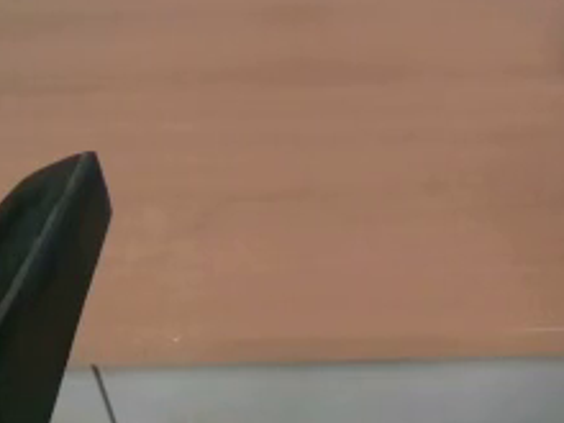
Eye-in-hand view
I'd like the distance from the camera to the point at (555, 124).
About 54.1cm.

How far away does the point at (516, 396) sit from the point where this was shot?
About 43.6cm.

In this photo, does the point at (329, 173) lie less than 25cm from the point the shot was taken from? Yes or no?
No.

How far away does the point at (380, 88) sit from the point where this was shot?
About 59.1cm.

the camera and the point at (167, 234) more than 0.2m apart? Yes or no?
Yes.

